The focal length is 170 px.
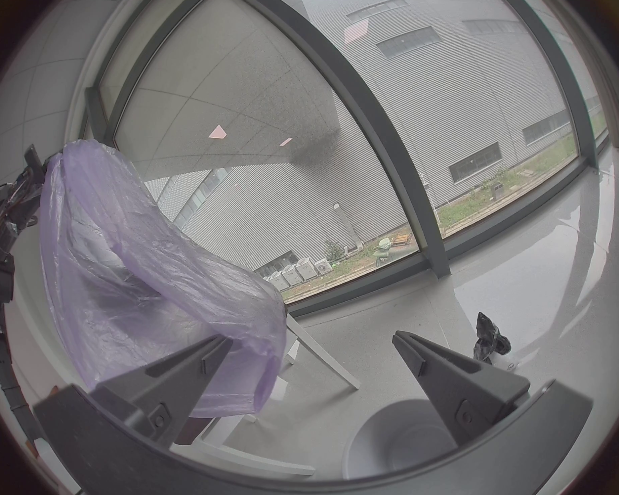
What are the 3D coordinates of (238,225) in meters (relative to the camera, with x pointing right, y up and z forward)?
(-0.378, 0.117, 0.887)

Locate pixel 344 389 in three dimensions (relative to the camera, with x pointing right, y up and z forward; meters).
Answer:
(0.121, -0.486, 0.492)

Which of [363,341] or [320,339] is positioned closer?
[363,341]

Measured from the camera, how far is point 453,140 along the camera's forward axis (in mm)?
493

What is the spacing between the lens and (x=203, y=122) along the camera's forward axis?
2.056ft

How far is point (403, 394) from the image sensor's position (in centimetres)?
37.5

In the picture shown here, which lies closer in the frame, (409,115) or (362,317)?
(409,115)

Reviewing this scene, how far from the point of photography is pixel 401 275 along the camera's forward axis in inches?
29.18

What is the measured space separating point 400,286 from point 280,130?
0.850 metres

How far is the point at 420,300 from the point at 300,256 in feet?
1.918

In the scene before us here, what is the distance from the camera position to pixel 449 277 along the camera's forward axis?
0.585 m

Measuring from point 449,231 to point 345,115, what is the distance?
66.9cm

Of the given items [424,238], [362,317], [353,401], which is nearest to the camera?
[353,401]

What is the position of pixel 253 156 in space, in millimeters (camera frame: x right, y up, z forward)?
(-247, 403, 705)

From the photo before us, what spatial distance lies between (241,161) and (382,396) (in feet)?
3.459

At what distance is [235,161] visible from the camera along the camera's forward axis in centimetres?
73.0

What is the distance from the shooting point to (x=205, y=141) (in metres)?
0.684

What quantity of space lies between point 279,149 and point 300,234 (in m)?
0.396

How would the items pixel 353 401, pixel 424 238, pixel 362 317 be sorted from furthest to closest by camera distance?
pixel 362 317
pixel 424 238
pixel 353 401

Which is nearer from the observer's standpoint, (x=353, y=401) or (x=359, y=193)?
(x=353, y=401)

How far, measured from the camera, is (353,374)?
1.715ft

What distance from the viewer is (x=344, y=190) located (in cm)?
70.2

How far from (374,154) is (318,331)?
2.697 feet
